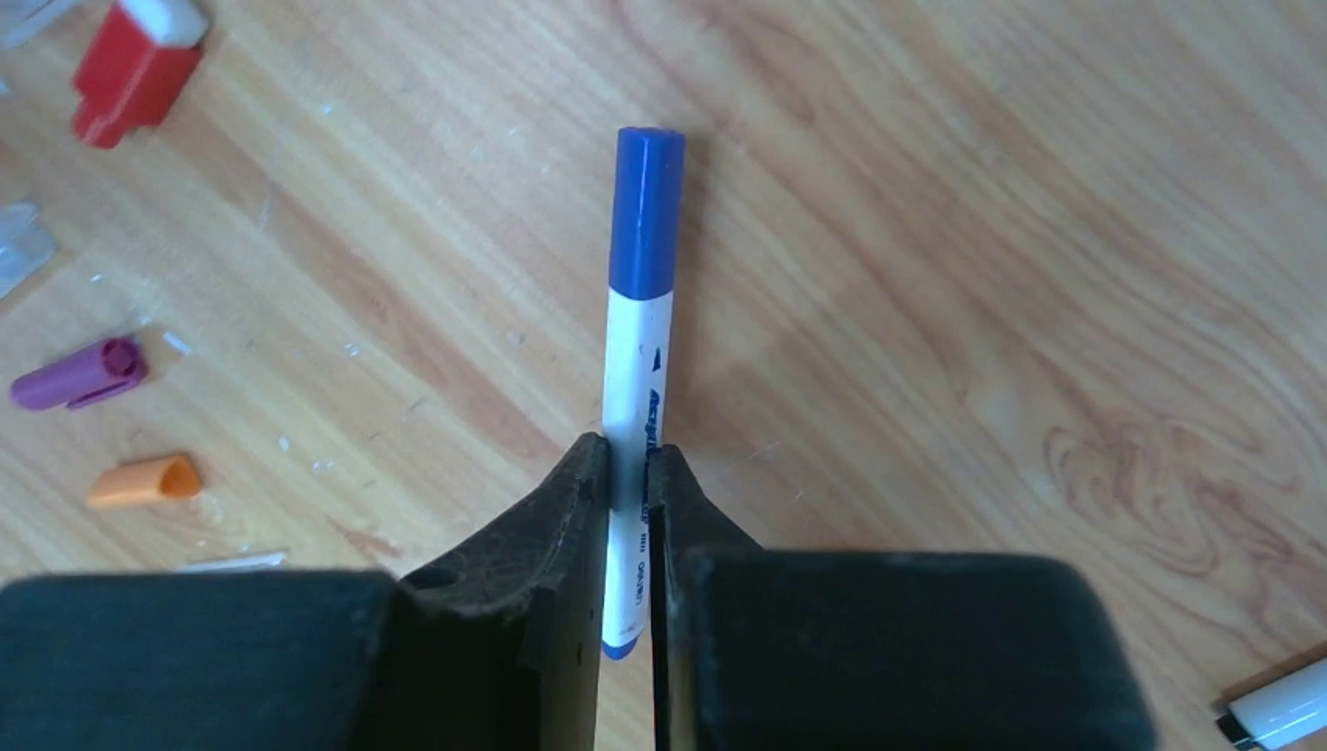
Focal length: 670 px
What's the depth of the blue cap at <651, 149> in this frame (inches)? 4.6 inches
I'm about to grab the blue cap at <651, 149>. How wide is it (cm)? 1.2 centimeters
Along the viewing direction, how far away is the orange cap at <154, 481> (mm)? 188 millimeters
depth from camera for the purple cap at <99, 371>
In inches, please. 6.8 inches
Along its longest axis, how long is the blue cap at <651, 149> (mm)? 30 millimeters
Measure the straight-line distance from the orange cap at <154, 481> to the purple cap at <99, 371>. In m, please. 0.034 meters
